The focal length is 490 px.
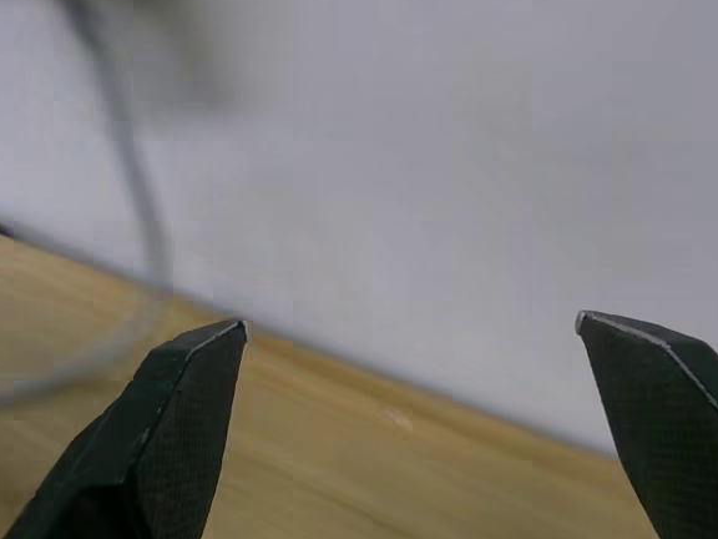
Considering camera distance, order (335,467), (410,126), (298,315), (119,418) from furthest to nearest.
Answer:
(298,315) → (335,467) → (410,126) → (119,418)

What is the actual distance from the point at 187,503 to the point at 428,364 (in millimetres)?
177

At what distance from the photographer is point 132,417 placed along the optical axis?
6.4 centimetres

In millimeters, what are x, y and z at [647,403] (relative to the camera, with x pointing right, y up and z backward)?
(46, -21, -75)

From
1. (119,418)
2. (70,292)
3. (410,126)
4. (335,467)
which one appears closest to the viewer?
(119,418)

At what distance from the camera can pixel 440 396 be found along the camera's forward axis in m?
0.240

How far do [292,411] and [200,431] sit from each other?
16.7 cm

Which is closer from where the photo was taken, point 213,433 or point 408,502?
point 213,433

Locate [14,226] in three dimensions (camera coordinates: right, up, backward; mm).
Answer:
(-272, 34, -388)

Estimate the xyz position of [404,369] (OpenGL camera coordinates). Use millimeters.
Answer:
(23, -51, -244)

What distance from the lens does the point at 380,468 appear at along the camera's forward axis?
209mm

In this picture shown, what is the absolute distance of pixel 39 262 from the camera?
1.118ft

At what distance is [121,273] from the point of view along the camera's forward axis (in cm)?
33.9

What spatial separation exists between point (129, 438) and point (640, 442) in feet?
0.251

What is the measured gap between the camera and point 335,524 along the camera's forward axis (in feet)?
0.629

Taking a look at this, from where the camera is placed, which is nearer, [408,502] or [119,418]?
[119,418]

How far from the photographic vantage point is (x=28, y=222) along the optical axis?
14.63 inches

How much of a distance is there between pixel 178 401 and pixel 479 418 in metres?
0.186

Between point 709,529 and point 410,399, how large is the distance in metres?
0.181

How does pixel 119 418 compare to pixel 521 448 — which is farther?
pixel 521 448

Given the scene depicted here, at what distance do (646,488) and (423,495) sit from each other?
0.459 ft

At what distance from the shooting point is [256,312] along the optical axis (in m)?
0.281

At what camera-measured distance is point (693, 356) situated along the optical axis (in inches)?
2.76
